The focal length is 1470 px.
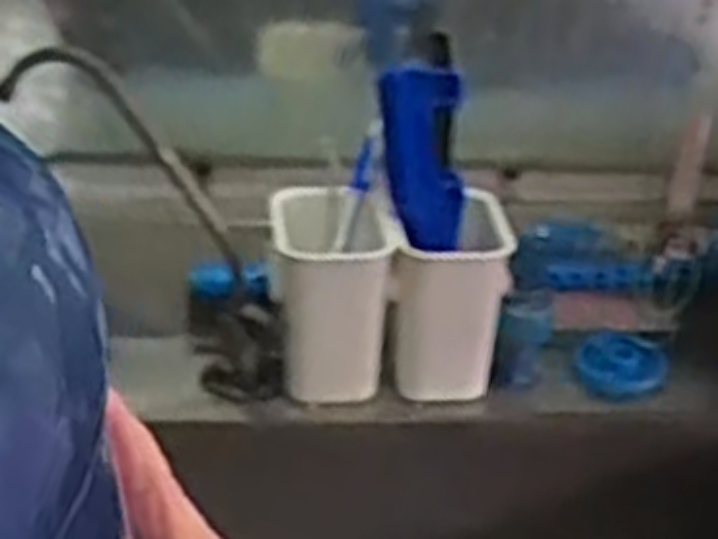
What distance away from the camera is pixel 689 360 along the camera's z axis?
964 mm

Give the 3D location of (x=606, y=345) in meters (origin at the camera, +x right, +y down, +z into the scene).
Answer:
(0.165, 0.051, 0.977)

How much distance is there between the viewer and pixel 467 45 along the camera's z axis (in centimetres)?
103.1

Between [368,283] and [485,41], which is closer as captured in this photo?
[368,283]

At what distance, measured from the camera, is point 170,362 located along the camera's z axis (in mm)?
954

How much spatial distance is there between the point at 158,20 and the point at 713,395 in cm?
45.0

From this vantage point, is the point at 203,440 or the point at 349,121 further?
the point at 349,121

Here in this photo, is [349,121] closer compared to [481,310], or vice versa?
[481,310]

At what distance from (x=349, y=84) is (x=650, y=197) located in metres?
0.23

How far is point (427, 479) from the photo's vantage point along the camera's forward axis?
0.96 metres

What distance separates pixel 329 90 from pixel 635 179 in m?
0.23

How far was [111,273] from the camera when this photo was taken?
36.94 inches

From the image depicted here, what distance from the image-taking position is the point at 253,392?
92.9 centimetres

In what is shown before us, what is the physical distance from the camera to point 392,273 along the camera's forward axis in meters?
0.88

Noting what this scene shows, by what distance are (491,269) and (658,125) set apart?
9.73 inches

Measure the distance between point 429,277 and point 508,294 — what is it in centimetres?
5.7

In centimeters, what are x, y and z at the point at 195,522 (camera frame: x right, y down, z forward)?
(-3.6, 5.6, 32.1)

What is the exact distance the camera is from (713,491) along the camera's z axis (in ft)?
3.13

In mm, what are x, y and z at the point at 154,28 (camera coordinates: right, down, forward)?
(-140, -165, 1028)

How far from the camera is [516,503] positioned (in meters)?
0.97

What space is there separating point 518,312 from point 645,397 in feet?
0.36
